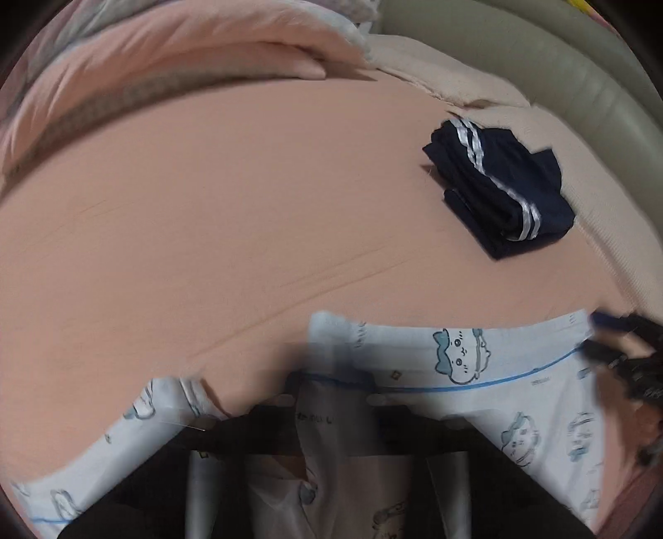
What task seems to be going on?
Folding clothes

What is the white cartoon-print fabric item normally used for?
Probably wearing as clothing

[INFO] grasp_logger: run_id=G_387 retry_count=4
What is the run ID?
G_387

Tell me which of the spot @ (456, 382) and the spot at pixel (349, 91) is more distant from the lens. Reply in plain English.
Between the spot @ (456, 382) and the spot at pixel (349, 91), the more distant from the lens is the spot at pixel (349, 91).

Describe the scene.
A peach-coloured sheet covers what looks like a bed, with a folded dark navy item with pale stripes lying on it. In front is a white fabric item with cartoon characters and a blue line, partly hidden by the dark, blurry gripper. Bunched pink and grey bedding lies at the upper left, and a padded greenish surface curves along the upper right.

